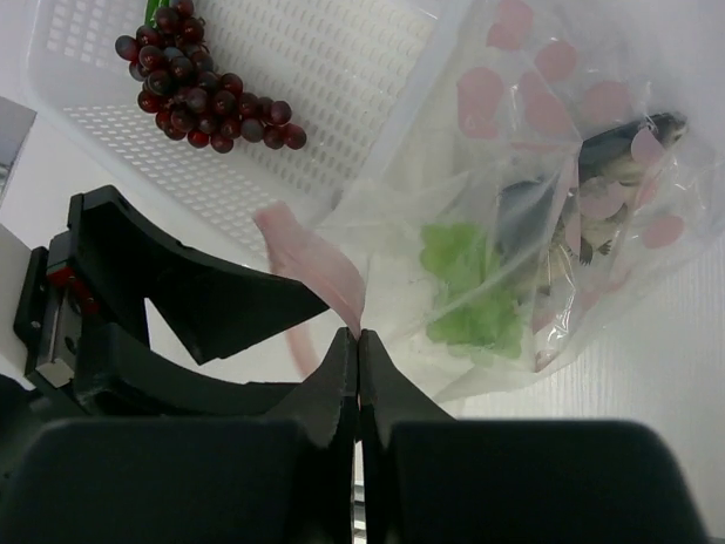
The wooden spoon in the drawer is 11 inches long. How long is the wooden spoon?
11 inches
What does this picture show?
A black gripper holds part of a clear plastic bag with a fish and something leafy and green inside, next to a white basket with a bunch of dark red grapes.
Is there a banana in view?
No, there isn't.
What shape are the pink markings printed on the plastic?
They are round dots.
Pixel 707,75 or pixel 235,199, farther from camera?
pixel 235,199
